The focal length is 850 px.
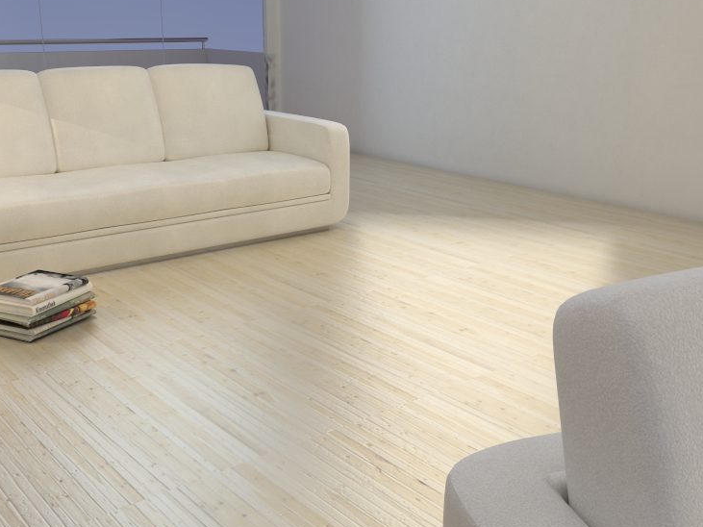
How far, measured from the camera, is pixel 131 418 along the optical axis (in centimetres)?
247

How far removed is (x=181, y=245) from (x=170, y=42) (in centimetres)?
366

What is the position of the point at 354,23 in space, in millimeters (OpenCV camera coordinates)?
(24, -1952, 6938)

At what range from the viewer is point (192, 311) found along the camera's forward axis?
3366mm

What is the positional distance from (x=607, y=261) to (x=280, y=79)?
4584mm

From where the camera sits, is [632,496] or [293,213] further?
[293,213]

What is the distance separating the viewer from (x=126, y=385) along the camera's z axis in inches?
106

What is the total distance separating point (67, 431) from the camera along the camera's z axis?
2.40 m

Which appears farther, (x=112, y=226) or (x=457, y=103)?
(x=457, y=103)

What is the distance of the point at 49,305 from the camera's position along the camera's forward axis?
3.07 m

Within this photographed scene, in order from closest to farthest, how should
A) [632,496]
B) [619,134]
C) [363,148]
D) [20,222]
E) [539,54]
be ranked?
[632,496], [20,222], [619,134], [539,54], [363,148]

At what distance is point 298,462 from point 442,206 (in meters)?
3.19

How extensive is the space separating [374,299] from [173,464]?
1451 mm

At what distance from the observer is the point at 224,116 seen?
185 inches

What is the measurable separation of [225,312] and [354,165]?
11.2ft

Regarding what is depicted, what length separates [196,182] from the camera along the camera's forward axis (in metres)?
4.04

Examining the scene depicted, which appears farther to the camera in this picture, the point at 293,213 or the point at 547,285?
the point at 293,213

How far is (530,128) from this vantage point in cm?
571

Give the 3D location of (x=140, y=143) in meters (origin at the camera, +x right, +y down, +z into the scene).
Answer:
(-1.08, -0.62, 4.40)

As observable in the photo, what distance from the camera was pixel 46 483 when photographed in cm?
214

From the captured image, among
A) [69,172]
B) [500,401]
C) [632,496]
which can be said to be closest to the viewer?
[632,496]

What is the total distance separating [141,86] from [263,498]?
116 inches

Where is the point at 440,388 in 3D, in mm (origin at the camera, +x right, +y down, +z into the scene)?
(282, 392, 2682)
